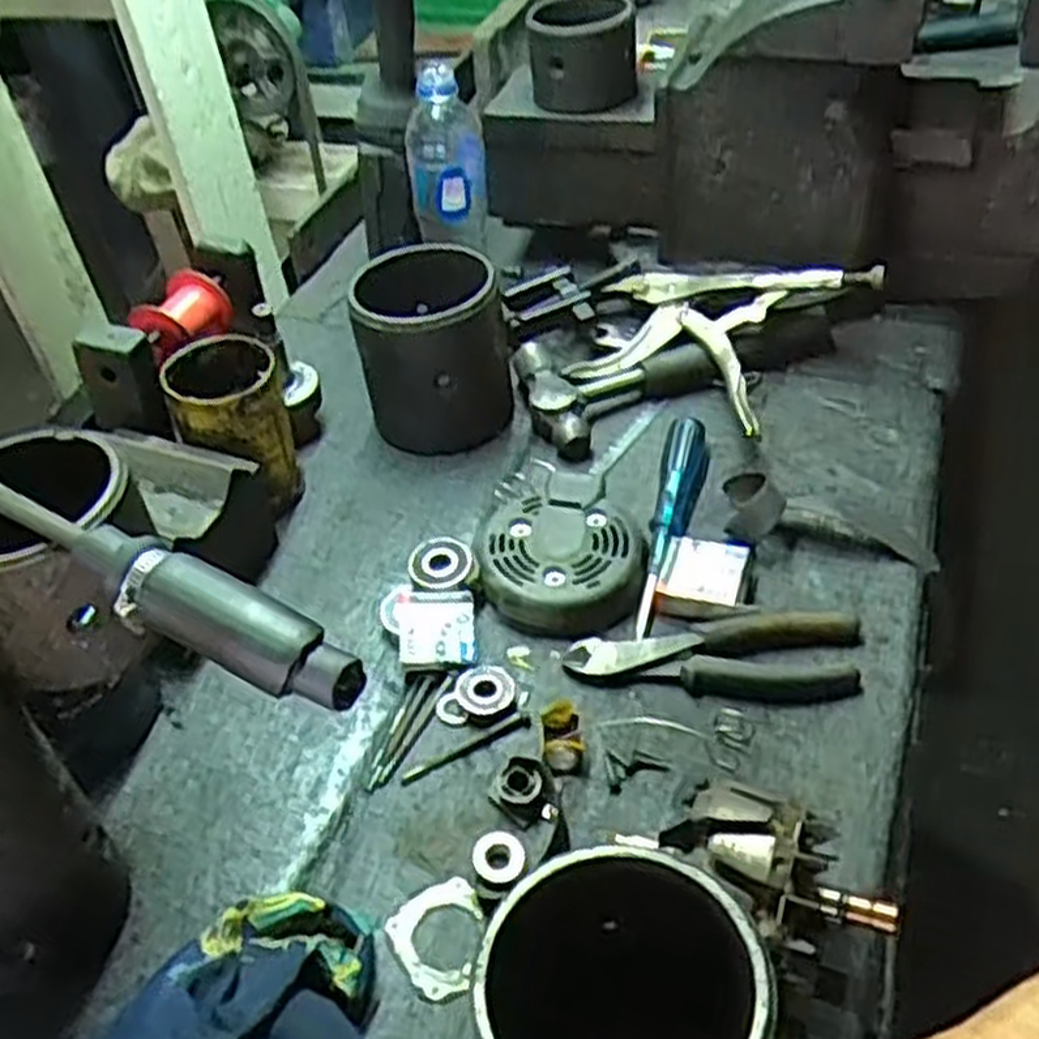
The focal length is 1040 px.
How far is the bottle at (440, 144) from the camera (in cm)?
85.4
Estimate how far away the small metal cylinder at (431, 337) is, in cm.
78.8
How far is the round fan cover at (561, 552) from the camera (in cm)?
69.1
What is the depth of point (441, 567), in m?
0.668
